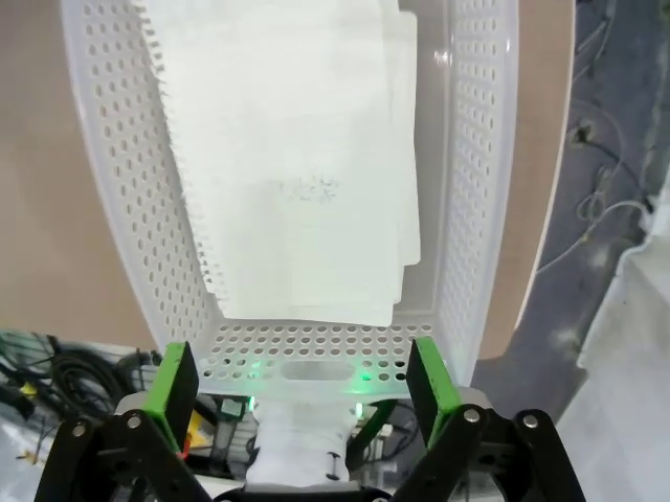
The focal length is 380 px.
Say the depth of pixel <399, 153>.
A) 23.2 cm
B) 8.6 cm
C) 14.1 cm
A
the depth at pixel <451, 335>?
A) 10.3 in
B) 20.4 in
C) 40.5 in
A
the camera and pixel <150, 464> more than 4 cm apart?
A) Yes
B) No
A
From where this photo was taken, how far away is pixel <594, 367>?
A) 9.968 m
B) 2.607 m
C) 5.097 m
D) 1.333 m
D
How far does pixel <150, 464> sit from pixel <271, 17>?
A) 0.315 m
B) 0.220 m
B
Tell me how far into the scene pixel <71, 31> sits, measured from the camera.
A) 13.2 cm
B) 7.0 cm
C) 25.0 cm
A
